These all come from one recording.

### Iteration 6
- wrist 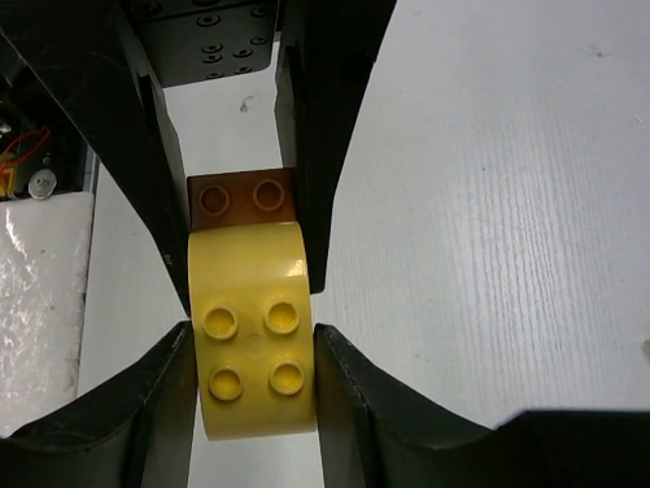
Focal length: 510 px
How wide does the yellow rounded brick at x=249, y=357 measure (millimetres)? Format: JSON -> {"estimate_mm": 30}
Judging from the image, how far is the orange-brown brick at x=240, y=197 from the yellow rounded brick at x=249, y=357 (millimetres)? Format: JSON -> {"estimate_mm": 46}

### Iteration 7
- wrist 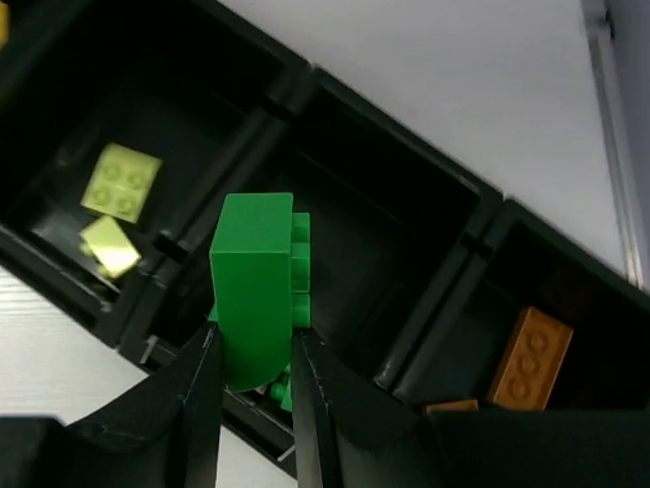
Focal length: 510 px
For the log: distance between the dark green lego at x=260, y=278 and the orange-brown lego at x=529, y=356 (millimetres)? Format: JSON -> {"estimate_mm": 257}
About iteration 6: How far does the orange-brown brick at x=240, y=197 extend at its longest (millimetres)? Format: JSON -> {"estimate_mm": 30}
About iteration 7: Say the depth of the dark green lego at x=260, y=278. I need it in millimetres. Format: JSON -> {"estimate_mm": 121}
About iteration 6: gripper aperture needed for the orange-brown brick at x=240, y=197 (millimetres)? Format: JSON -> {"estimate_mm": 15}
